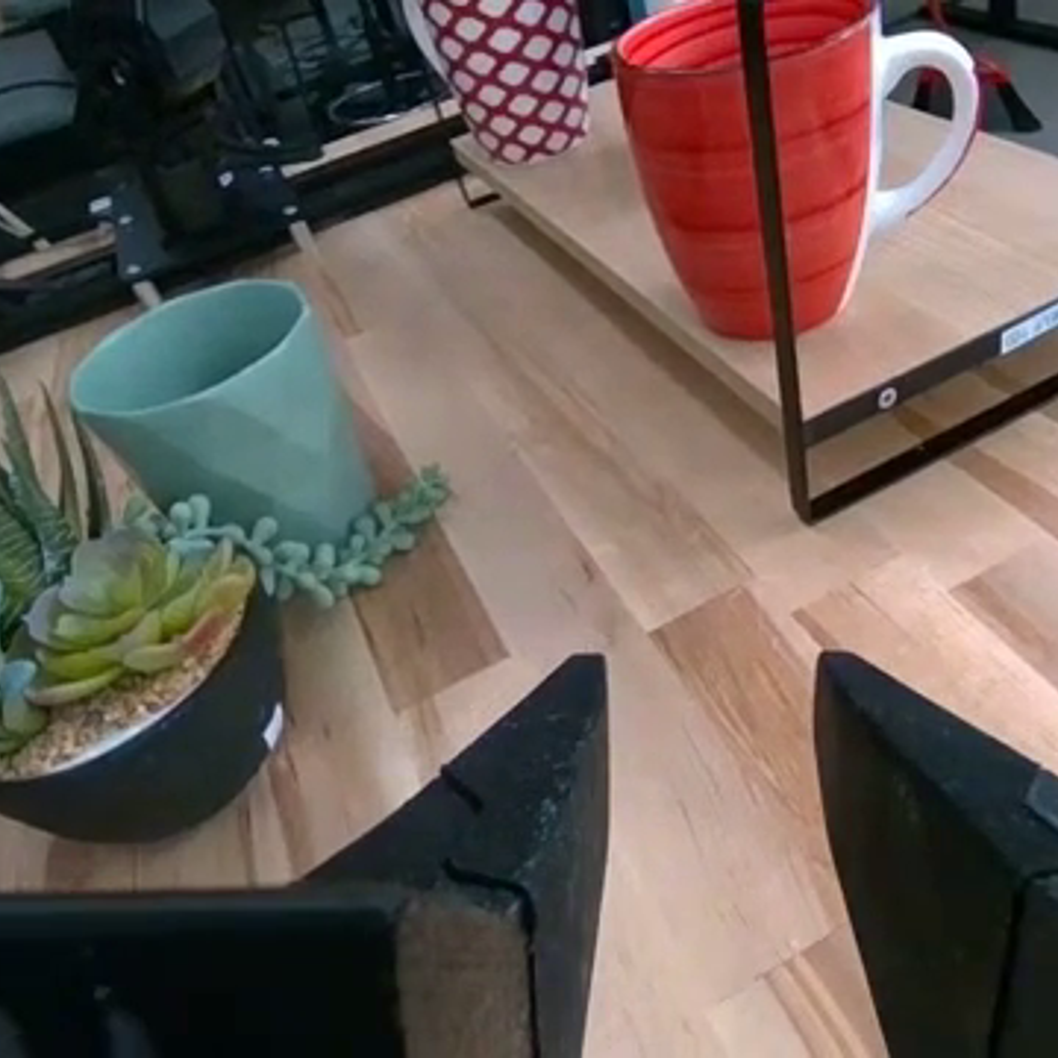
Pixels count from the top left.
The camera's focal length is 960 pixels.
If this photo were flipped left-to-right, on which side would the teal mug at (210, 401) appear, right or left?

Right.

If the teal mug at (210, 401) stays put and the red mug at (836, 60) is nudged so they touch, which way is the red mug at (836, 60) nudged, right or left, as the camera sees it?

Left.

